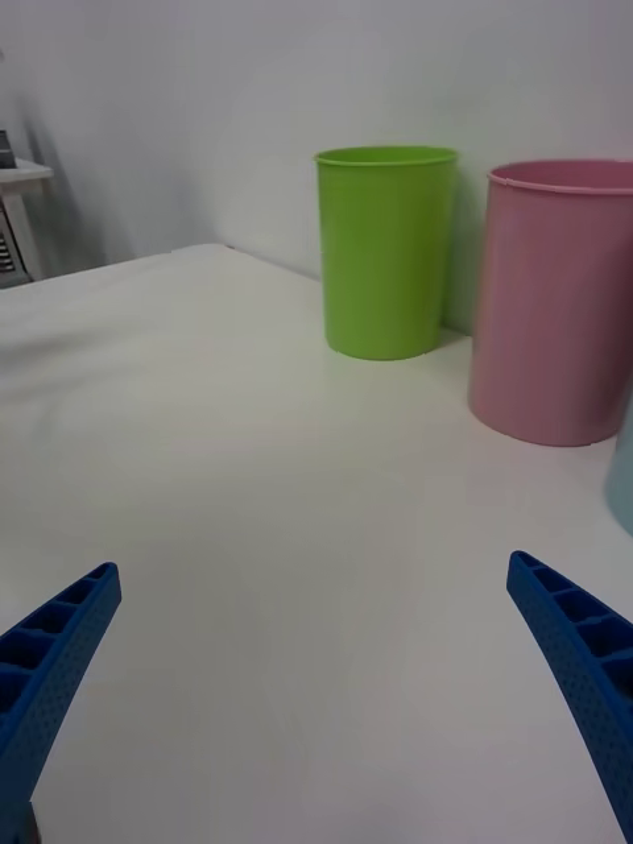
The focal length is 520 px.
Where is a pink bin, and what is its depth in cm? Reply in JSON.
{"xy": [554, 326], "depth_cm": 42.4}
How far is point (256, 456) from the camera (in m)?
0.49
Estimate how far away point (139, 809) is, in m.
0.25
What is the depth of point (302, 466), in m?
0.47
